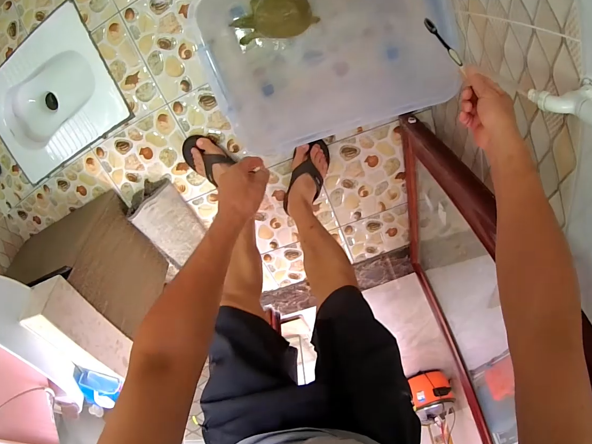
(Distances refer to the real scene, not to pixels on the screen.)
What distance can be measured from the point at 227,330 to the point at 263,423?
180 millimetres

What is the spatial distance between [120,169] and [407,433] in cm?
100.0

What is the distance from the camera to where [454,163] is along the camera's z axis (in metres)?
0.608

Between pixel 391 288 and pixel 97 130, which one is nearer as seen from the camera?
pixel 97 130

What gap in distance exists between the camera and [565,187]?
0.382 m

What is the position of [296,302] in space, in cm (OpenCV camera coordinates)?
(0.0, 32.6, 130.6)

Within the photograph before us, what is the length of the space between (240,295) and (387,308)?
2.798 ft

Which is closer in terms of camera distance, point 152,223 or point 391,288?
point 152,223

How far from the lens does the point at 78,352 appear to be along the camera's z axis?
0.593 m

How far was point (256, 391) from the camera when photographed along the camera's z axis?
1.722ft

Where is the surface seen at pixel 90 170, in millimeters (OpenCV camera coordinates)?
(-656, -156, 894)

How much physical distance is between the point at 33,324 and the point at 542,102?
3.097ft

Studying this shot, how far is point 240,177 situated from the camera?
47.4 centimetres

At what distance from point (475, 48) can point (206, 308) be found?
24.14 inches

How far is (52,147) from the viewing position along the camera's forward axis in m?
0.841

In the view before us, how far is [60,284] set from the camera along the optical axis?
58.7 cm

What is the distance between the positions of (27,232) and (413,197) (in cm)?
144.5

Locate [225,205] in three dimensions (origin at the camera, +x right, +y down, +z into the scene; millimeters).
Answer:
(-102, -23, 469)

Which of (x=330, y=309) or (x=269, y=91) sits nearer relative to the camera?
(x=330, y=309)

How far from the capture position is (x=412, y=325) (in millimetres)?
1491

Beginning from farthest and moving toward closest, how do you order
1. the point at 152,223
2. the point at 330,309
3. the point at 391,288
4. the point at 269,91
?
the point at 391,288 > the point at 152,223 > the point at 269,91 > the point at 330,309

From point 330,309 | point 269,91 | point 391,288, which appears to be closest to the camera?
point 330,309

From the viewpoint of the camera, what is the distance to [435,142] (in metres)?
0.661
